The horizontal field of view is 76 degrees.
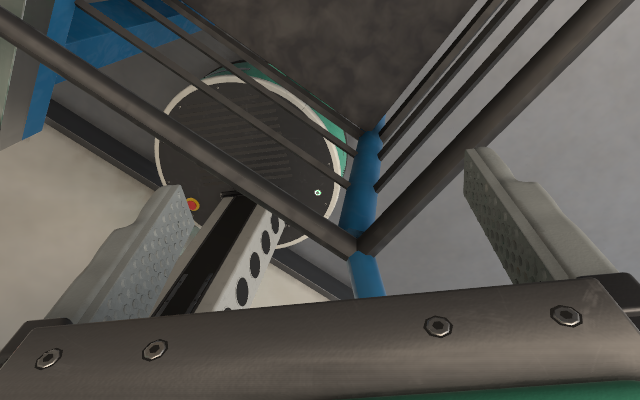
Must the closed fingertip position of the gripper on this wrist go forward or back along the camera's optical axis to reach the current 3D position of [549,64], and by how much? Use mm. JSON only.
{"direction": "forward", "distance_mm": 143}

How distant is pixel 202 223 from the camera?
1.353m

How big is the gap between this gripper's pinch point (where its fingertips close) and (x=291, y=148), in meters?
0.364

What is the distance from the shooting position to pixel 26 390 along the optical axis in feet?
0.232

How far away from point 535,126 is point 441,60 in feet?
2.738

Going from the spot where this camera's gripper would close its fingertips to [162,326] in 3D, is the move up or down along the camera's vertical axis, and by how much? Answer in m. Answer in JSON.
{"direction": "down", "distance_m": 0.029}

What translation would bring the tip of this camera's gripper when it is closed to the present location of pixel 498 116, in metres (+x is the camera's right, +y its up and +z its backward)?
(0.144, 0.063, -0.169)

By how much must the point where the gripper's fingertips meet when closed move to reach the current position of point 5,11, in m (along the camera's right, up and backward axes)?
(-0.287, 0.167, -0.209)

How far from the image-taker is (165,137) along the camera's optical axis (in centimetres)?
39.5

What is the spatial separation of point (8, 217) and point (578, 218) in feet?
5.839

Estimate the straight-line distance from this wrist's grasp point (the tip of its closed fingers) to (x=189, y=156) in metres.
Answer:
0.273

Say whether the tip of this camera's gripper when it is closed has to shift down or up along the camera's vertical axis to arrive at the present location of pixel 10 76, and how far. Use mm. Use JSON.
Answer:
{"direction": "up", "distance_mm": 132}

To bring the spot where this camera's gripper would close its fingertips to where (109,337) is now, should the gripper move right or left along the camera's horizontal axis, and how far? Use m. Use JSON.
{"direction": "left", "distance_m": 0.041}

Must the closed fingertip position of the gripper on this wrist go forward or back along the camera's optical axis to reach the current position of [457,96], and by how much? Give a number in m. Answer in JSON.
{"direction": "forward", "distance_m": 0.292}

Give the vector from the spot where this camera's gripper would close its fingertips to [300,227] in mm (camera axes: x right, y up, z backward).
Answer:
(-21, -33, -258)

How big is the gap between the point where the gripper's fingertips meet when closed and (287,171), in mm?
1043

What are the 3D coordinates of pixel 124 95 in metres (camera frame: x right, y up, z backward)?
(-0.185, 0.099, -0.389)

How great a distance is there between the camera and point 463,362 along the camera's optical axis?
6.3cm

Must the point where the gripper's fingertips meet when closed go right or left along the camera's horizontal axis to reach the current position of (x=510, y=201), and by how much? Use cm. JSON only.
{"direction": "right", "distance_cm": 5.5}

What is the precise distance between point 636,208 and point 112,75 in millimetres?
1833
